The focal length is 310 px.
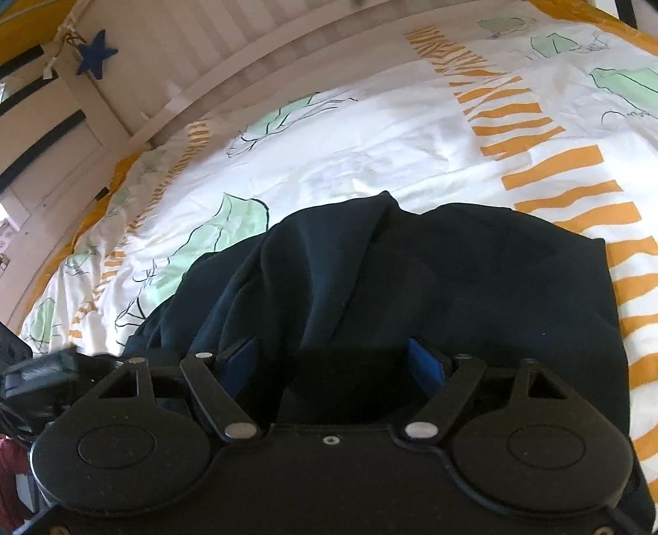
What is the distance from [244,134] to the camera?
0.721m

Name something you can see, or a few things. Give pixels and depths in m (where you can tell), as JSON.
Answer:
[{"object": "garment", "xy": [452, 268], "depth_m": 0.171}, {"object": "blue star", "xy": [96, 54]}, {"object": "white bed cover", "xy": [370, 144], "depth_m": 0.378}]

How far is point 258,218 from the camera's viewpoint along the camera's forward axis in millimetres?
397

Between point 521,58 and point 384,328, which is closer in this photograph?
point 384,328

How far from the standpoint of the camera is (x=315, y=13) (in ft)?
2.342

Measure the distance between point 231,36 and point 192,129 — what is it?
0.386 metres

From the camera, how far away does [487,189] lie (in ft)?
0.722

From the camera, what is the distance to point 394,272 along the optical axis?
0.527ft

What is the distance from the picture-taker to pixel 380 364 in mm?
128

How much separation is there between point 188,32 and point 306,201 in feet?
3.420

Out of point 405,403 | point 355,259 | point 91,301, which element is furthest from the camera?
point 91,301

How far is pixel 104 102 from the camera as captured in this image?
96.7 centimetres

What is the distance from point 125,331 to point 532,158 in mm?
511

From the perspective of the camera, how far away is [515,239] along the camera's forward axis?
16.6cm

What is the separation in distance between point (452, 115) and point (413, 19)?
26.98 inches

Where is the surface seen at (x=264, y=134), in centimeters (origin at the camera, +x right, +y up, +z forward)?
(-15.2, 29.8, 62.0)

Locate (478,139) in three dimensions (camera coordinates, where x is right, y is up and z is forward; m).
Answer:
(0.148, 0.132, 0.266)

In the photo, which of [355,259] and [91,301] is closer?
[355,259]
